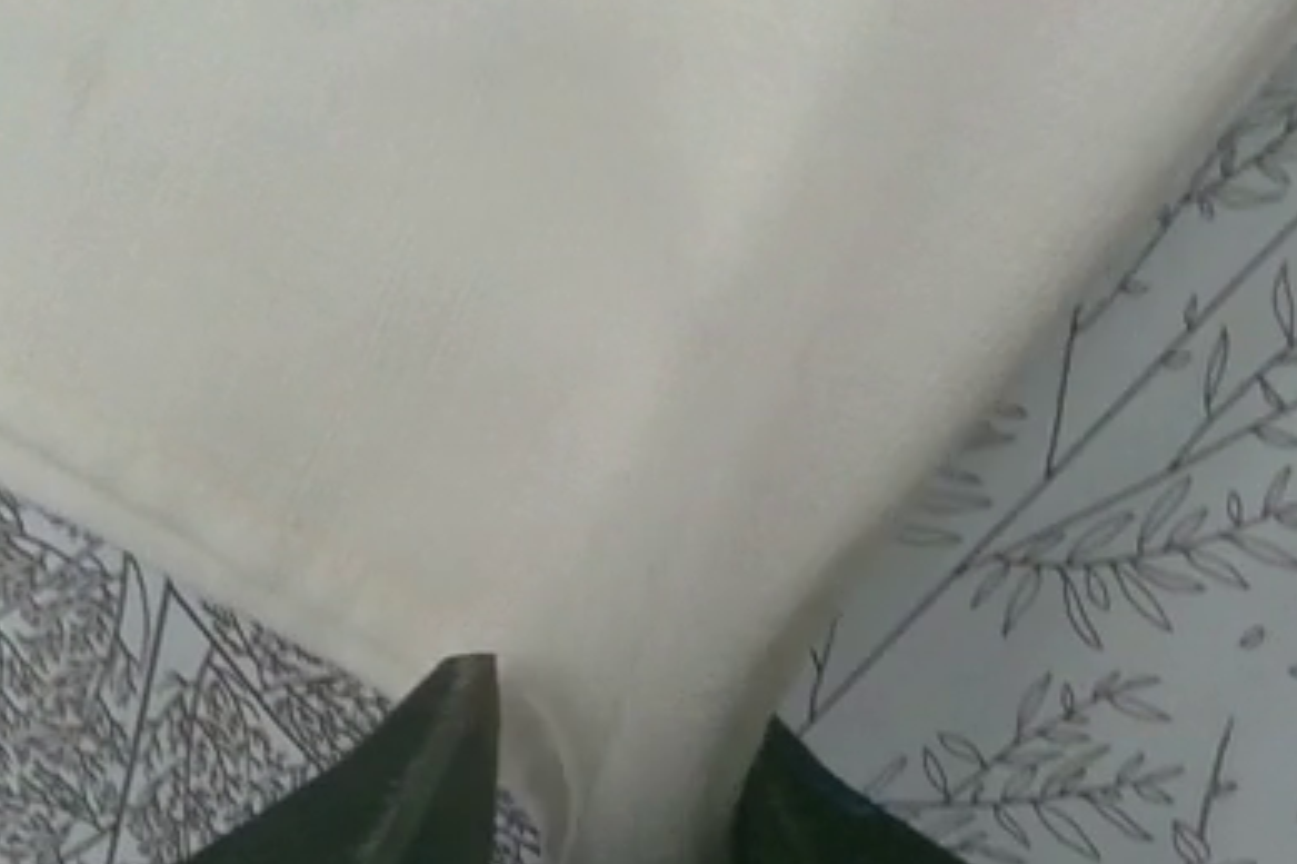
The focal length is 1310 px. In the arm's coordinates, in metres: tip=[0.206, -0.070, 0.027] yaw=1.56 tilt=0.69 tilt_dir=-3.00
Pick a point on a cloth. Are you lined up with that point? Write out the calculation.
Cloth: at (545, 125)
Spot straight below the gripper: (600, 674)
Offset right in the picture ≈ -0.007 m
Offset up in the picture ≈ 0.063 m
Picture right, in the arm's axes = (cos(yaw), sin(yaw)) = (cos(1.56), sin(1.56)) = (0.011, 1.000)
Picture up, in the arm's axes = (-sin(yaw), cos(yaw)) = (-1.000, 0.011)
Move = offset right × picture right + offset up × picture up = -0.007 × (0.011, 1.000) + 0.063 × (-1.000, 0.011) = (-0.063, -0.006) m
New position = tip + move = (0.206, -0.070) + (-0.063, -0.006) = (0.143, -0.076) m
Length of the move = √((-0.063)² + (-0.006)²) = 0.063 m
Lined up (within 0.02 m)? 0.063 ≥ 0.02, so no
